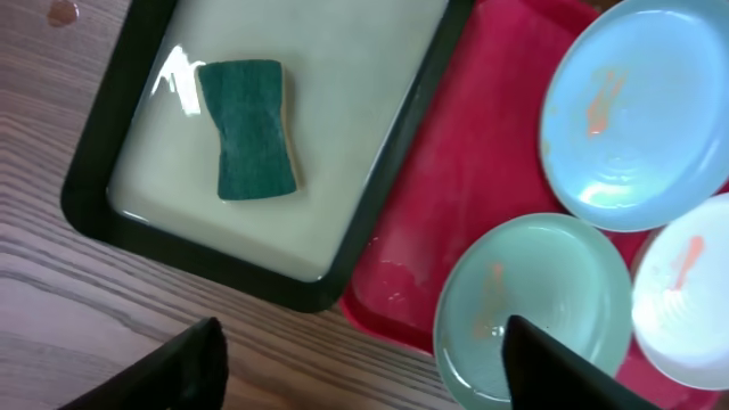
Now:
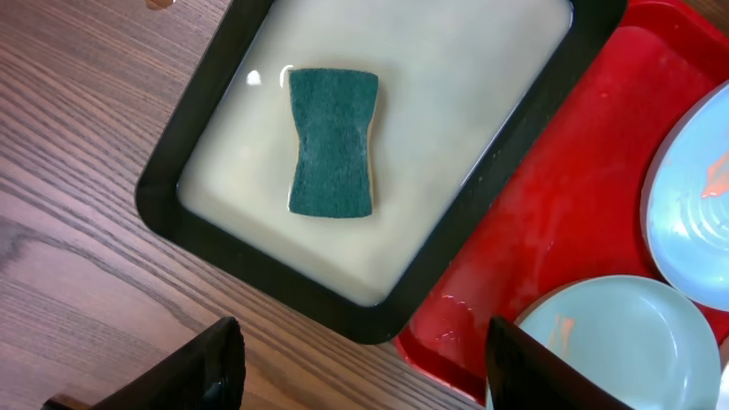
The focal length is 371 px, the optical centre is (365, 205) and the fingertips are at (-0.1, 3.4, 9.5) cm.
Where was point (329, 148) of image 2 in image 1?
[246, 135]
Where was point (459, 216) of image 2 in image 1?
[380, 182]
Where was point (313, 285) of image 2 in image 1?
[257, 269]
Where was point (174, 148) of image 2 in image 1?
[96, 155]
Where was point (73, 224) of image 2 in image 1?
[4, 249]
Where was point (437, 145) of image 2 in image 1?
[350, 121]
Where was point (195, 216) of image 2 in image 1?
[128, 220]
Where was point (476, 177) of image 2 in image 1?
[389, 144]
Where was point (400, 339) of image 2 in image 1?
[348, 308]
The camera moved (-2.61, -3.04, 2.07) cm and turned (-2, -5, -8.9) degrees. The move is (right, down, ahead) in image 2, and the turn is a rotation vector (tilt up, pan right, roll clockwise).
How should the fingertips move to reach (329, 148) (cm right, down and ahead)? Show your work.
In image 1: (246, 135)
Lens distortion: small
Corrected for the turn = (246, 135) rotated by (2, 5, 8.9) degrees = (293, 108)
Shift in y = 108 - 148 = -40 px
Pixels from centre = 108 - 205 = -97 px
Depth = (focal length × move down - pixels from centre × move ahead) / shift = (371 × (-3.04) - (-97) × 2.07) / (-40) = (-1127.84 - (-200.79)) / (-40) = -927.05 / (-40) = 23.2 cm
Right of the camera = (x - centre x) × depth / focal length = (329 - 365) × 23.2 / 371 = -2.3 cm
Down from the camera = (y - centre y) × depth / focal length = (148 - 205) × 23.2 / 371 = -3.6 cm
From the fingertips = (right, down, depth) - fingertips = (-2.3, -3.6, 23.2) - (-0.1, 3.4, 9.5) = (-2.2, -7.0, 13.7) cm
Is that point where the fingertips would close? no
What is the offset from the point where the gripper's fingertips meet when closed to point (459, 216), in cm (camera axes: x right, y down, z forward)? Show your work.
In image 1: (380, 182)
Lens distortion: small
Corrected for the turn = (380, 182) rotated by (2, 5, 8.9) degrees = (417, 174)
Shift in x = 417 - 459 = -42 px
Pixels from centre = 417 - 365 = 52 px
Depth = (focal length × move right - pixels from centre × move ahead) / shift = (371 × (-2.61) - 52 × 2.07) / (-42) = (-968.31 - 107.64) / (-42) = -1075.95 / (-42) = 25.6 cm
Right of the camera = (x - centre x) × depth / focal length = (459 - 365) × 25.6 / 371 = 6.5 cm
Down from the camera = (y - centre y) × depth / focal length = (216 - 205) × 25.6 / 371 = 0.8 cm
From the fingertips = (right, down, depth) - fingertips = (6.5, 0.8, 25.6) - (-0.1, 3.4, 9.5) = (6.6, -2.6, 16.1) cm
Is that point where the fingertips would close? no
